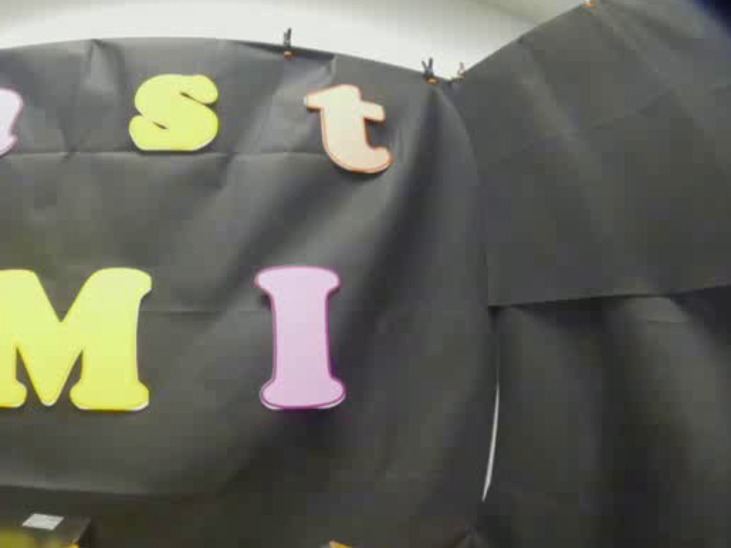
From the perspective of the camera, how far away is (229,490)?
689 mm

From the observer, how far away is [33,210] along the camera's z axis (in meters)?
0.72

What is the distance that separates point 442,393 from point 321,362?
0.27 metres

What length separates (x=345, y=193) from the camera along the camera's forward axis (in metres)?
0.99

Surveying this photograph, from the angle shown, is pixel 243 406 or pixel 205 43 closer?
pixel 243 406

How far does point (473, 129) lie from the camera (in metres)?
1.15

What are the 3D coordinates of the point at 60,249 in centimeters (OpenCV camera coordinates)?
(-56.3, -8.2, 72.2)

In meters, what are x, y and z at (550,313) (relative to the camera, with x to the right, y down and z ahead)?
(0.374, 0.061, 0.852)

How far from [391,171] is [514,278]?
0.38 m

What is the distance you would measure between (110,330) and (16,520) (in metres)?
0.42

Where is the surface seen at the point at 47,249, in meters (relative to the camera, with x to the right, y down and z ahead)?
(-0.587, -0.085, 0.711)

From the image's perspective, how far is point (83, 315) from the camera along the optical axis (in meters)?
0.69

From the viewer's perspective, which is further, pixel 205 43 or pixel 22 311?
pixel 205 43

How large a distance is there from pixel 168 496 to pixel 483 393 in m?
0.68

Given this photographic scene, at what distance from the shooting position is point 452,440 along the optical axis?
879 millimetres

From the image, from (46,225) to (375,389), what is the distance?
0.75 metres

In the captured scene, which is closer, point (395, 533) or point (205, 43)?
point (395, 533)

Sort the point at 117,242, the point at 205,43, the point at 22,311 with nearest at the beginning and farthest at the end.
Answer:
1. the point at 22,311
2. the point at 117,242
3. the point at 205,43

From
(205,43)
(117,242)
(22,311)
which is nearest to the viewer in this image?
(22,311)

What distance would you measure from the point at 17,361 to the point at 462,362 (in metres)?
0.88

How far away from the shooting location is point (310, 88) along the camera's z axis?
3.545ft

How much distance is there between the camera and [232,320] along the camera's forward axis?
2.597 ft

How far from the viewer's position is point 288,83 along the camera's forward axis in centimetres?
106.6
